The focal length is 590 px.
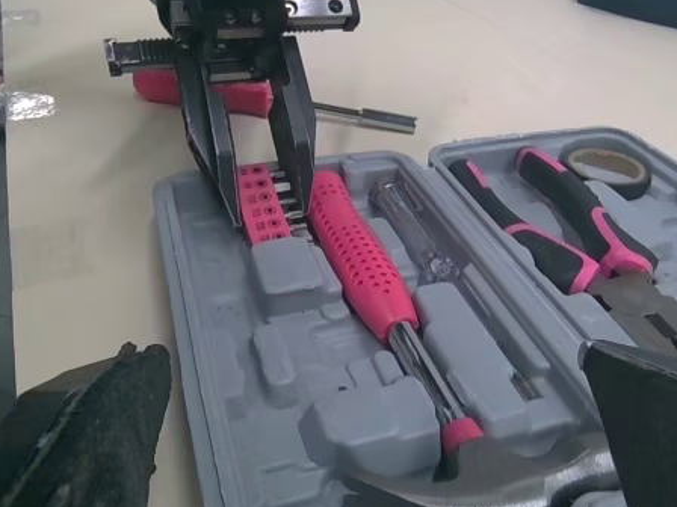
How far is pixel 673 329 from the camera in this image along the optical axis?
0.201m

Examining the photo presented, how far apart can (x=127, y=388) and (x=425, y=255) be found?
0.161 metres

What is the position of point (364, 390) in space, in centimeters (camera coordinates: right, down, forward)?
(0.8, 4.0, 17.1)

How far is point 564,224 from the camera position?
258mm

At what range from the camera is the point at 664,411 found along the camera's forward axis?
0.076m

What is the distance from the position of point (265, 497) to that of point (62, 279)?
0.424 feet

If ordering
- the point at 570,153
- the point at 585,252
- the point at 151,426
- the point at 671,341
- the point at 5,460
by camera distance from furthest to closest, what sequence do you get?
the point at 570,153, the point at 585,252, the point at 671,341, the point at 151,426, the point at 5,460

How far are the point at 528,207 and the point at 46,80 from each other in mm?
305

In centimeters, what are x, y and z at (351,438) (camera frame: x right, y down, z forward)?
(0.3, 4.9, 15.5)

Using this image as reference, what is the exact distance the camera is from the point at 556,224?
25.8 centimetres

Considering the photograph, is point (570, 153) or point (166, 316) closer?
point (166, 316)

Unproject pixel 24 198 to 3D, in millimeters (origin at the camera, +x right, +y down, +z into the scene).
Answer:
(-143, -25, 277)

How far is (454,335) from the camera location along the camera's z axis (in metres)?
0.190

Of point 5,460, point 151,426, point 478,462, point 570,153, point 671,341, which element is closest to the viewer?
point 5,460

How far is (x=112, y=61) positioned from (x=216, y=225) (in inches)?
3.09

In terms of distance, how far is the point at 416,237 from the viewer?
240 mm

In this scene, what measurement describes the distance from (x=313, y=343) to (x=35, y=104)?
0.261 meters

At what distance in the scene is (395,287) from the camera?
0.685 ft

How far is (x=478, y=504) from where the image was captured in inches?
5.50

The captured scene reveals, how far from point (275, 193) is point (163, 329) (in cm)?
7.5

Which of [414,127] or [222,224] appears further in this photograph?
[414,127]

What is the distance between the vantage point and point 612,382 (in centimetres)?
9.0
